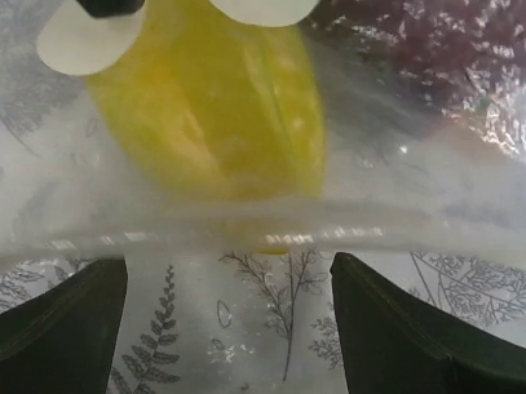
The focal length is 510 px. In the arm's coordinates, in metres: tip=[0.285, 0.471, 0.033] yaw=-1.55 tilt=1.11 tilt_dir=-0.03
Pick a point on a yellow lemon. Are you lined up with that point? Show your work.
Yellow lemon: pixel (210, 101)
Where the gripper would land if it went straight down: (223, 270)
Gap right in the picture ≈ -0.007 m
Gap up in the picture ≈ 0.037 m
Picture right, in the arm's axes = (cos(yaw), sin(yaw)) = (cos(-1.55), sin(-1.55)) = (0.021, -1.000)
Picture up, in the arm's axes = (-sin(yaw), cos(yaw)) = (1.000, 0.021)
Move = gap right × picture right + gap up × picture up = -0.007 × (0.021, -1.000) + 0.037 × (1.000, 0.021) = (0.037, 0.008) m
Goal = tip + move = (0.285, 0.471) + (0.037, 0.008) = (0.322, 0.479) m
Length of the move = √(0.037² + 0.008²) = 0.038 m
Lined up (within 0.02 m)? 0.038 ≥ 0.02, so no
